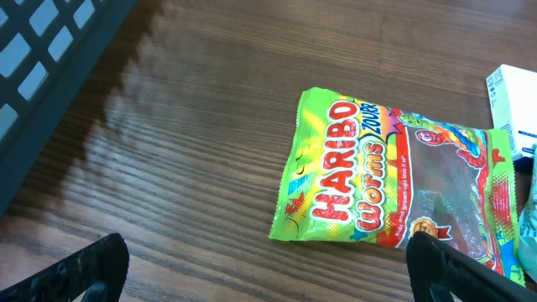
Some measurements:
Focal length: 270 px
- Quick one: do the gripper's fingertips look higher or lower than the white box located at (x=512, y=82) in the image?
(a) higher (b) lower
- b
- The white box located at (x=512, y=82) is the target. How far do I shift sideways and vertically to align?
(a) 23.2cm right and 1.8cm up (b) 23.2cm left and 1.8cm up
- a
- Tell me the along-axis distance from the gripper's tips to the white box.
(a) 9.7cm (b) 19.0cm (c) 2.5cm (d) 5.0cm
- b
